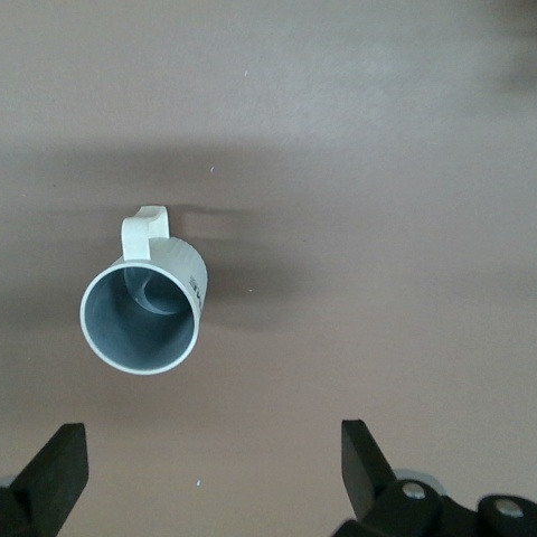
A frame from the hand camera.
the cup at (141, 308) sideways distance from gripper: left by 0.082 m
